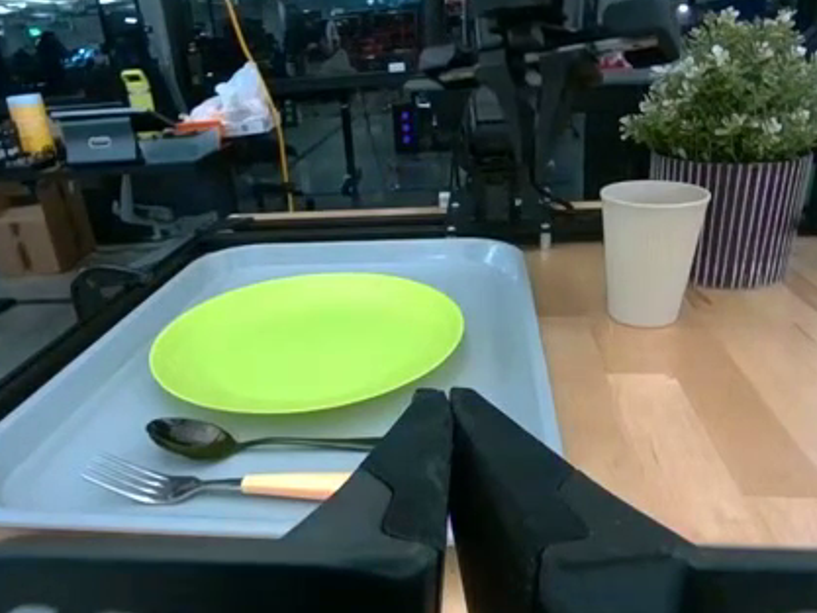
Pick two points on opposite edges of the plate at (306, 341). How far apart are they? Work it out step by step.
Actual size ≈ 24.3 cm
Opposite edges: (149, 365), (464, 320)
Size in pixels = √((464 - 149)² + (365 - 320)²) = 318 px
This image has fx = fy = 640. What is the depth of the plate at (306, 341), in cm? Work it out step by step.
Depth = focal length · actual size / size in pixels = 640 · 24.3 / 318 = 48.9 cm
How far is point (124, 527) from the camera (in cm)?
32.5
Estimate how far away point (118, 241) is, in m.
3.54
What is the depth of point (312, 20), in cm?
317.3
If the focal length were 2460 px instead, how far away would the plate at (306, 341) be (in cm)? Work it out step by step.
Depth = focal length · actual size / size in pixels = 2460 · 24.3 / 318 = 188.0 cm
